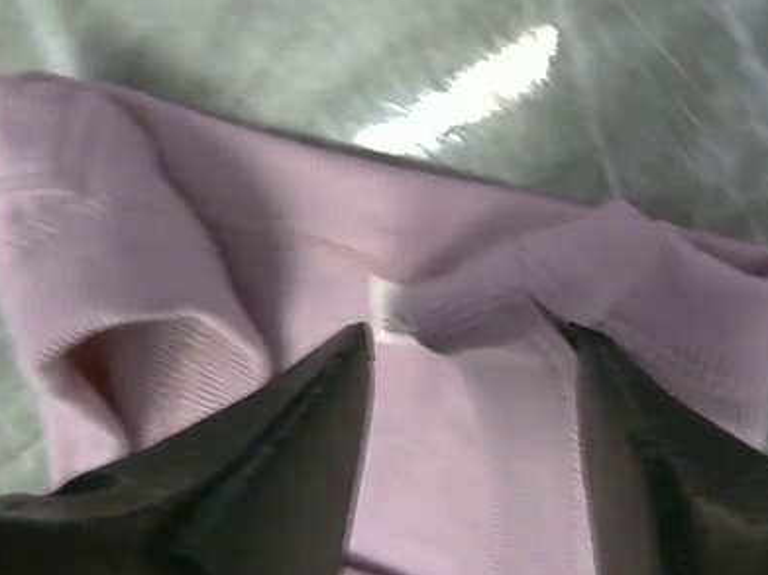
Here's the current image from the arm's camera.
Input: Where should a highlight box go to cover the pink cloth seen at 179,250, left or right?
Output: Left
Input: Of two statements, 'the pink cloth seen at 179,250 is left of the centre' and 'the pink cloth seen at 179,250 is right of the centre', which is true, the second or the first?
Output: The first
